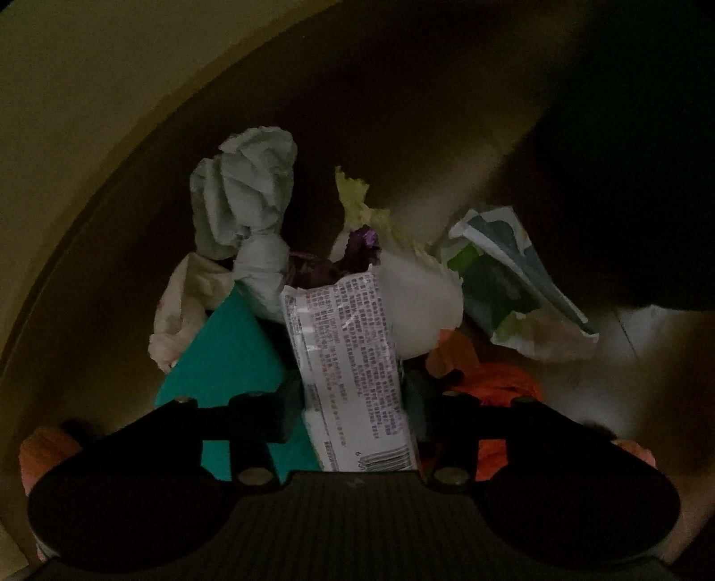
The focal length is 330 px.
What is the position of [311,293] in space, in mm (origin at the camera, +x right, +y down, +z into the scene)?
(-17, -4, 127)

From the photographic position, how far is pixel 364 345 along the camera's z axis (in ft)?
0.420

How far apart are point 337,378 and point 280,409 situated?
33mm

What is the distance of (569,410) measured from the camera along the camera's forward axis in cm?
16.0

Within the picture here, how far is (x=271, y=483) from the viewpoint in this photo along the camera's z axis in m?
0.058

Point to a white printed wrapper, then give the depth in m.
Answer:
[349, 367], 0.129 m

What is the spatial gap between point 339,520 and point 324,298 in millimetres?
89

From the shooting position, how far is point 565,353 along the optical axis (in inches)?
6.06

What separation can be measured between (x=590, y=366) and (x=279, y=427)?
0.176 m

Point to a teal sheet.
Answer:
[224,358]

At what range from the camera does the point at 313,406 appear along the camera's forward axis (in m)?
0.132

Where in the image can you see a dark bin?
[112, 201]

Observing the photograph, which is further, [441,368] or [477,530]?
[441,368]

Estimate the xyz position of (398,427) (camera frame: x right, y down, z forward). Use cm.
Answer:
(1.8, 5.0, 13.0)

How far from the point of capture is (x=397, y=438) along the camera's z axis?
13.1 cm

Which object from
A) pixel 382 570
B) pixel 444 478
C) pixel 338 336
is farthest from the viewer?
pixel 338 336

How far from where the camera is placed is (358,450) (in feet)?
0.434

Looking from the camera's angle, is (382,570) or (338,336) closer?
(382,570)

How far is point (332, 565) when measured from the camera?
0.039m

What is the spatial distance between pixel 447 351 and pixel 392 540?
126 millimetres

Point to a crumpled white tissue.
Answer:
(250, 201)
